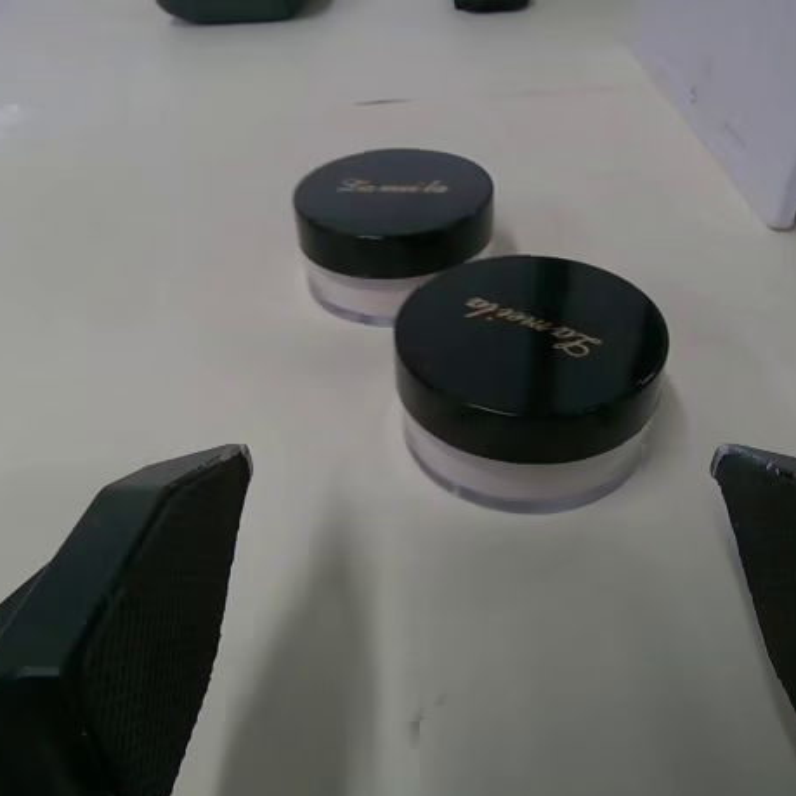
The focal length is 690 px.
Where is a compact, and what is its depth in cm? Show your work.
Position in the image: (533, 356)
Edges: (398, 384), (659, 384)
Apparent span = 659 - 398 = 261 px
True span ≈ 4.9 cm
Depth = focal length · true span / apparent span = 690 · 4.9 / 261 = 13.0 cm
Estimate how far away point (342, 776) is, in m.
0.102
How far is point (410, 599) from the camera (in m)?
0.124
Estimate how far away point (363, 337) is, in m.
0.181
